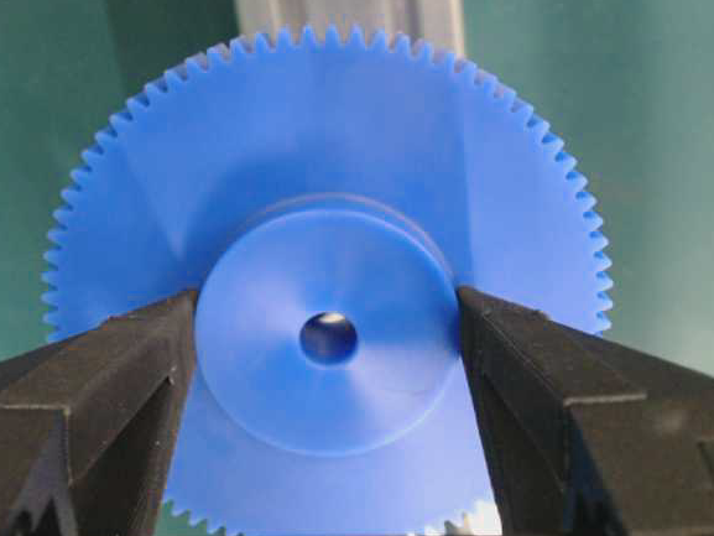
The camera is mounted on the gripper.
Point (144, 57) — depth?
around 0.251 m

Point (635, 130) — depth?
around 0.252 m

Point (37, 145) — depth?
around 0.262 m

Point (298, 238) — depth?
around 0.153 m

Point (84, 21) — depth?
around 0.248 m

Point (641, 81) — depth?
around 0.246 m

